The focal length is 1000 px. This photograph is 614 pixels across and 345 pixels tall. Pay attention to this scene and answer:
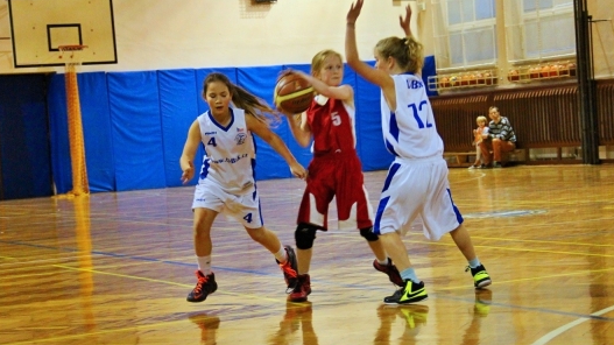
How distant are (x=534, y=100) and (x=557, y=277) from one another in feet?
51.9

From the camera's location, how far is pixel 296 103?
238 inches

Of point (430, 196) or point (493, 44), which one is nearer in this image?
point (430, 196)

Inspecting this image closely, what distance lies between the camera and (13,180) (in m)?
21.9

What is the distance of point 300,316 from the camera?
200 inches

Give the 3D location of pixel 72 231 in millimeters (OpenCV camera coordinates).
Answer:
(-2762, 694, 11815)

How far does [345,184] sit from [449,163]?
18.4 m

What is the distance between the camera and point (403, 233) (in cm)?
550

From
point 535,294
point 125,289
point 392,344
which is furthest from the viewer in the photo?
point 125,289

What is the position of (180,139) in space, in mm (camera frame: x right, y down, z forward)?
(-2922, -764, 23001)

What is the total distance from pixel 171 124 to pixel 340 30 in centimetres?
497

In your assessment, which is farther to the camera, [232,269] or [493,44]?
[493,44]

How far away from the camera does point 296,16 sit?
24.3 meters

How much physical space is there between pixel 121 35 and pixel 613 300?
18.9 meters

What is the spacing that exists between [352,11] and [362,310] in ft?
5.15

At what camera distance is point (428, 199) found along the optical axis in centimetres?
546

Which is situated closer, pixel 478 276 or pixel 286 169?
pixel 478 276

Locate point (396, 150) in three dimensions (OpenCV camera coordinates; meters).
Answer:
(0.49, -0.12, 5.48)

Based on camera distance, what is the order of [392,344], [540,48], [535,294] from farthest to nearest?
1. [540,48]
2. [535,294]
3. [392,344]

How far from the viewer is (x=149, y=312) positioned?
5.46m

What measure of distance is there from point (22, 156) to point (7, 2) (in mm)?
3376

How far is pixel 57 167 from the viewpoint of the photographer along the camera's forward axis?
72.5 feet

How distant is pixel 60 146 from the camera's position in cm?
2206
